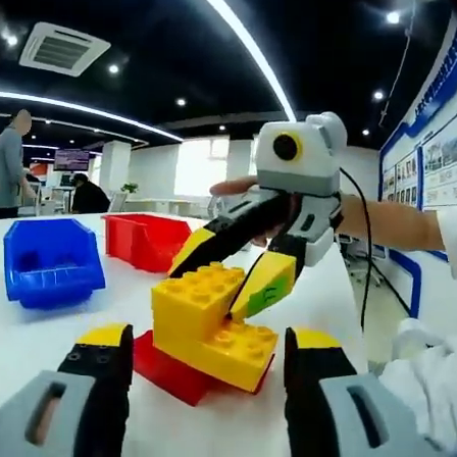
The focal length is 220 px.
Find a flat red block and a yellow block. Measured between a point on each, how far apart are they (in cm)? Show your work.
Flat red block: pixel (171, 370), depth ≈ 11.6 cm
Yellow block: pixel (192, 304), depth ≈ 9.7 cm
Offset across the image ≈ 5.7 cm
Depth offset = 11.6 − 9.7 = 1.9 cm
Straight-line distance = √(offset across the image² + depth offset²) = √(5.7² + 1.9²) = 6.0 cm
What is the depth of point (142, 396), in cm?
10.7
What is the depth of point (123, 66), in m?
2.224
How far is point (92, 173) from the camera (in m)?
5.455
